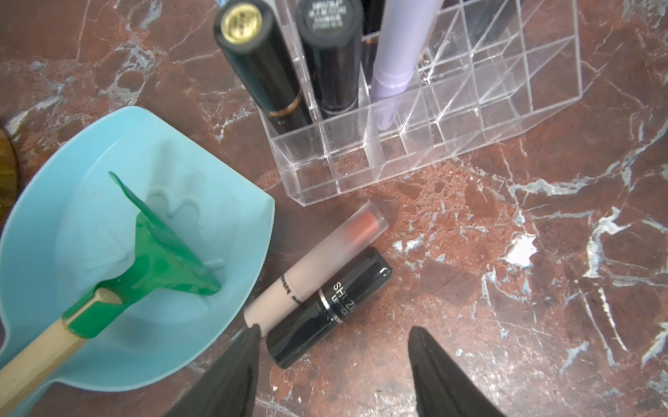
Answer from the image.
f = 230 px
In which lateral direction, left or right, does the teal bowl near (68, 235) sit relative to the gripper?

Left

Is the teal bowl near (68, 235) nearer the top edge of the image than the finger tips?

Yes

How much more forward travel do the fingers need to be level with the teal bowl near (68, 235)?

0.066 meters

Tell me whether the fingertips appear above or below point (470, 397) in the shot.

Above

